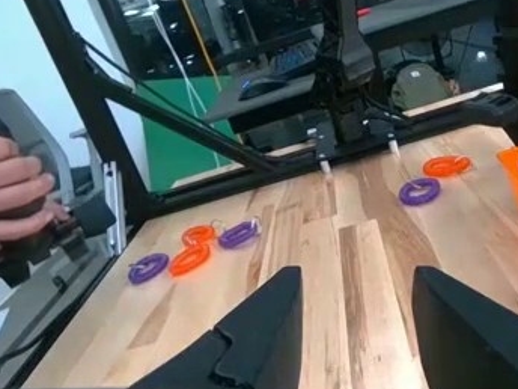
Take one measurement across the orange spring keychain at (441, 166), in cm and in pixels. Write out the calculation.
Actual span ≈ 5.9 cm
Endpoints: (423, 166), (470, 166)
Span in the image = 470 - 423 = 47 px
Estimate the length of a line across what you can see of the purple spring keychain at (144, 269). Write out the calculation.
Actual span ≈ 5.2 cm
Endpoints: (130, 279), (166, 255)
Span in the image = sqrt((166 - 130)^2 + (279 - 255)^2) = 43 px
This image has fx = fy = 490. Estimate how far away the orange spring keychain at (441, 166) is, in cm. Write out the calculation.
Distance = focal length * actual span / span in the image = 490 * 5.9 / 47 = 61.5 cm
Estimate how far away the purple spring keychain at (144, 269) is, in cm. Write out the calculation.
Distance = focal length * actual span / span in the image = 490 * 5.2 / 43 = 59.3 cm
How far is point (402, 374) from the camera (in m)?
0.32
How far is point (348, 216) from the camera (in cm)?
57.1
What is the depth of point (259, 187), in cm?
75.7
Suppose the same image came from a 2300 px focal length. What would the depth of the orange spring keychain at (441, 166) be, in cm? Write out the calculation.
Distance = focal length * actual span / span in the image = 2300 * 5.9 / 47 = 288.7 cm
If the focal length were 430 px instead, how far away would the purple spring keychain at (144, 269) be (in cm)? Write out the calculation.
Distance = focal length * actual span / span in the image = 430 * 5.2 / 43 = 52.0 cm
